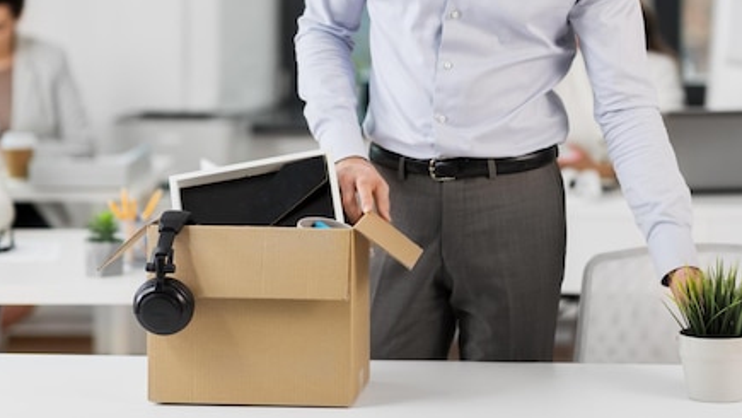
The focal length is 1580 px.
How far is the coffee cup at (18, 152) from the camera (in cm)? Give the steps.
Endpoints: (17, 131), (18, 179)
Physical span ≈ 13.7 cm
Apparent span = √((18 − 17)² + (179 − 131)²) = 48 px
Distance = focal length × physical span / apparent span = 1580 × 13.7 / 48 = 451.0 cm
